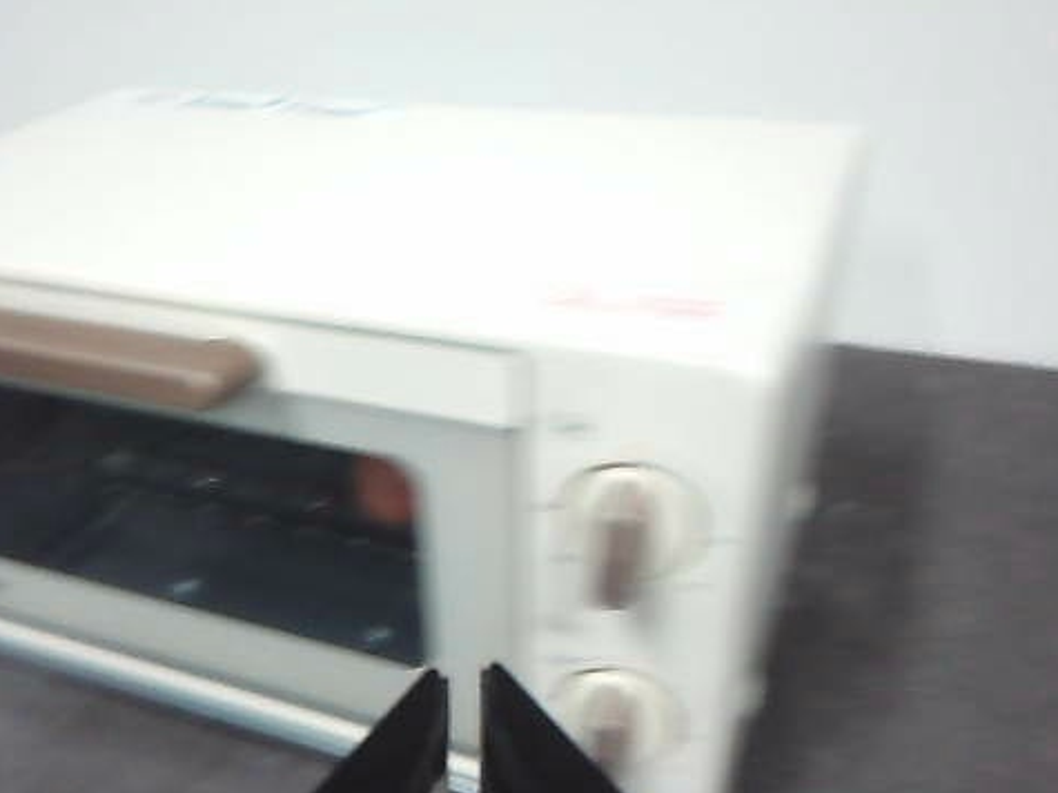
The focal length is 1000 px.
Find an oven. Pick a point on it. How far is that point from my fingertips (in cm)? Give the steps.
Where the fingertips would meet: pixel (466, 696), depth: about 12.3 cm
Oven: pixel (328, 368), depth: about 28.8 cm
Ahead = object depth - fingertip depth = 28.8 - 12.3 = 16.5 cm
Right of the fingertips: about -3.8 cm
Down from the fingertips: about -5.5 cm
Straight-line distance = sqrt(ahead^2 + right^2 + down^2) = sqrt(16.5^2 + (-3.8)^2 + (-5.5)^2) = 17.8 cm
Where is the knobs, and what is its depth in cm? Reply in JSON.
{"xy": [624, 531], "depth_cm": 25.4}
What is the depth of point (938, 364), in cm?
64.9
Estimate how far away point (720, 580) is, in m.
0.271
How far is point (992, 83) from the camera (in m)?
0.562
